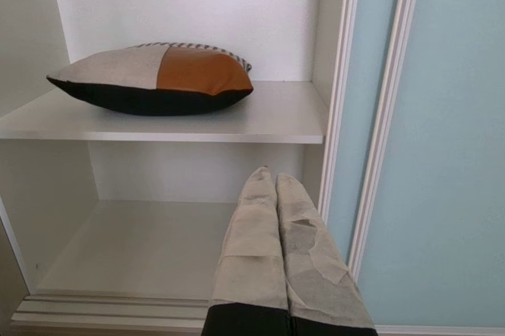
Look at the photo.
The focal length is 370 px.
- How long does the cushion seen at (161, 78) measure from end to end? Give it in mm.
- about 386 millimeters
